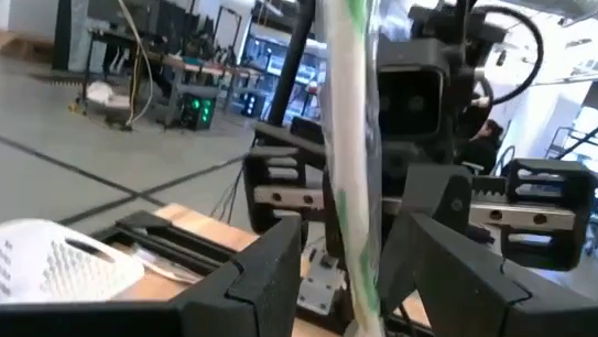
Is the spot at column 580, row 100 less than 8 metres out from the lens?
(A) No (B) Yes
B
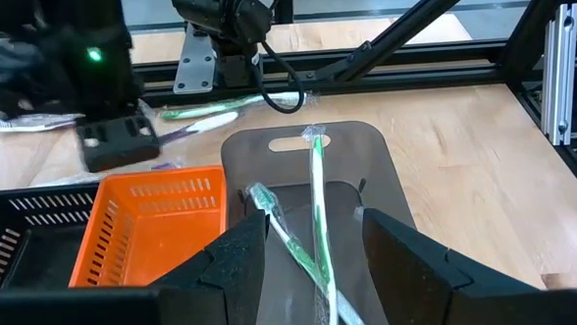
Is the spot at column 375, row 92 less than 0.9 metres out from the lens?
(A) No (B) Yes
B
